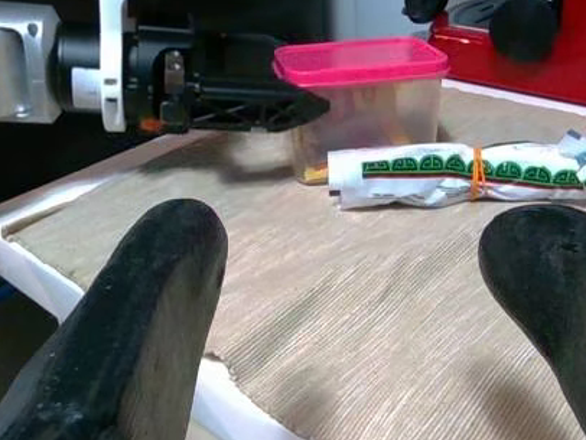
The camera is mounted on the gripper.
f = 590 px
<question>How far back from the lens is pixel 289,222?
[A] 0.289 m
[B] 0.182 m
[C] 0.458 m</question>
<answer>A</answer>
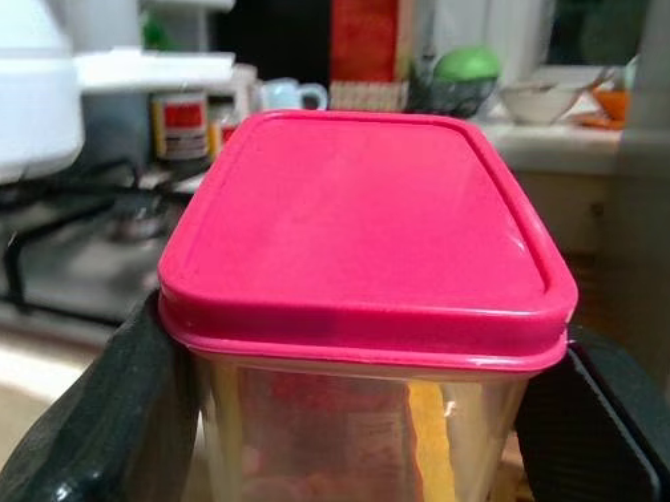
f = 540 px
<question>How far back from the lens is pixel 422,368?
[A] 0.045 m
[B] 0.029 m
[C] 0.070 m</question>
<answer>C</answer>
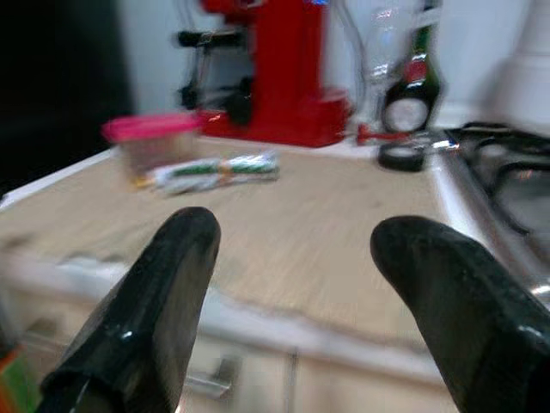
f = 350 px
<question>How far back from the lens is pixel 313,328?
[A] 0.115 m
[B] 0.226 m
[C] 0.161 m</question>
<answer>B</answer>
